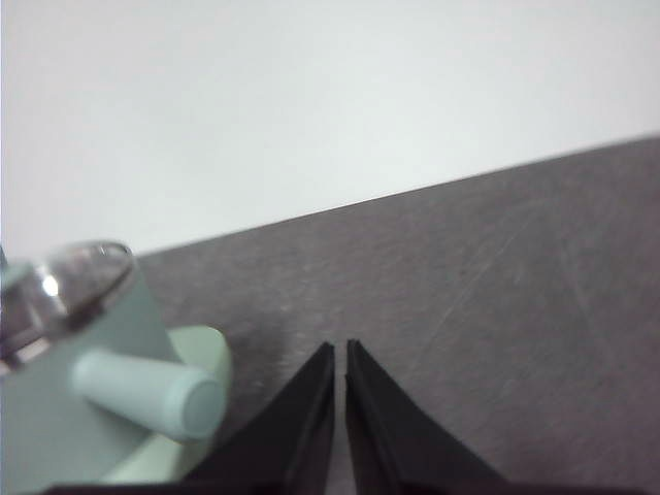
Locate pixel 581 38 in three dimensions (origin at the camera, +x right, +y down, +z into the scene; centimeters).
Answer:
(32.5, -27.8, 62.5)

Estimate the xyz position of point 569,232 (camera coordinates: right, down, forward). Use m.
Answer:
(0.241, -0.014, 0.487)

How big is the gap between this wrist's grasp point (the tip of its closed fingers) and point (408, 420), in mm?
43

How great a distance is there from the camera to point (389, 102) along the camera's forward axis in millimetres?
684

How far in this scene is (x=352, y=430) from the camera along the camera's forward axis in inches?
4.38

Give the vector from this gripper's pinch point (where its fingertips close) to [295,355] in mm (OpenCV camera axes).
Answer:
(-39, 68, 290)

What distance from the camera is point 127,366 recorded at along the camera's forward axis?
231 millimetres

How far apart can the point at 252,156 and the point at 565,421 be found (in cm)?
58.2

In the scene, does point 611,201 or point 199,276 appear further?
point 199,276

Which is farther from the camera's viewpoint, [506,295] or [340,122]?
[340,122]

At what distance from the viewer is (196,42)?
0.67 m

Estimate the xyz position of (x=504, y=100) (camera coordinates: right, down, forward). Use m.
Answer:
(0.238, -0.208, 0.668)

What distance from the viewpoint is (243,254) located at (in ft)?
2.23

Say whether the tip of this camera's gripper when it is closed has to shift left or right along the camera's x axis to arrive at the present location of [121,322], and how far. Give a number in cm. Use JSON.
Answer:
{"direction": "left", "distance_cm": 12.5}

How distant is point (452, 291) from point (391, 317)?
0.07 meters

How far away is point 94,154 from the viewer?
0.74 m

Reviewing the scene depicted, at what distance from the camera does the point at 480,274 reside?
0.46 m

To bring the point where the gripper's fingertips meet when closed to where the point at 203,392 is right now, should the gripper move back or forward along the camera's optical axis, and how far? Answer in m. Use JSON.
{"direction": "forward", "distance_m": 0.084}

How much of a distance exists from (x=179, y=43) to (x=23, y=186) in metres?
0.36

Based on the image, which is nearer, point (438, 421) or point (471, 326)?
point (438, 421)

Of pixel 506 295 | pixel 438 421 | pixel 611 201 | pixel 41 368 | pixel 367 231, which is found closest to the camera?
pixel 41 368

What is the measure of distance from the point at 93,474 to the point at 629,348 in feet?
1.13

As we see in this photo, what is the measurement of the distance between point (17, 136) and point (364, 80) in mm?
547

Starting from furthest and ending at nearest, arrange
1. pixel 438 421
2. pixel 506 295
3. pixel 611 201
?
1. pixel 611 201
2. pixel 506 295
3. pixel 438 421

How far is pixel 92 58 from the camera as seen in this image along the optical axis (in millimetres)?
681

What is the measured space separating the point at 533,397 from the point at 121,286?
0.876ft

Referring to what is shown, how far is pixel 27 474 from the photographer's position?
239 millimetres
